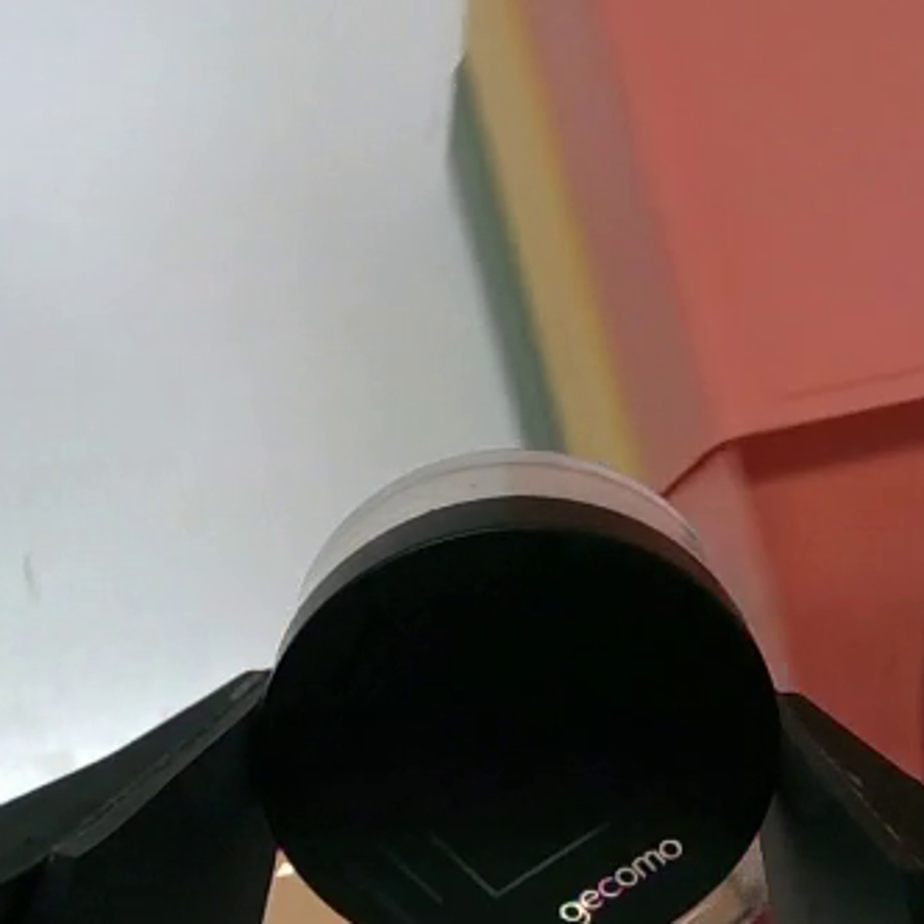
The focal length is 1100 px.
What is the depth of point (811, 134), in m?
0.258
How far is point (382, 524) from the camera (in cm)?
12.8
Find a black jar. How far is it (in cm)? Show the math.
Position in the image: (513, 730)
Edge pixels: (275, 833), (733, 604)
Apparent size = sqrt((733 - 275)^2 + (833 - 604)^2) = 512 px
Actual size: about 6.0 cm
Distance from the camera = focal length * actual size / apparent size = 1100 * 6.0 / 512 = 12.9 cm
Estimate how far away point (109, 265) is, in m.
0.443
